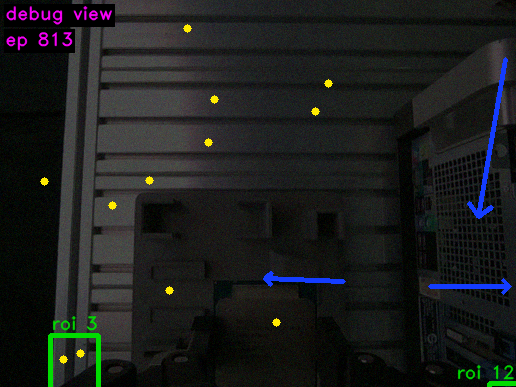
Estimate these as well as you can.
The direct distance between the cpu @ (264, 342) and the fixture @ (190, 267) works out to 22 centimeters.
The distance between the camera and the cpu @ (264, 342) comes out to 15 centimeters.
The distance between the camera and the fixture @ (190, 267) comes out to 37 centimeters.
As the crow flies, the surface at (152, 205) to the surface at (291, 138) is 16 centimeters.
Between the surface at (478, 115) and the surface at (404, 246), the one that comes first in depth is the surface at (478, 115).
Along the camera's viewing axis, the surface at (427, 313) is 37 centimeters out.
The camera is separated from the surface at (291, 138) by 40 centimeters.
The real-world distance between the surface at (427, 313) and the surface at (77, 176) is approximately 39 centimeters.
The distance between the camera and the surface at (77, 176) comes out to 39 centimeters.
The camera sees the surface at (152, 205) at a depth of 37 centimeters.
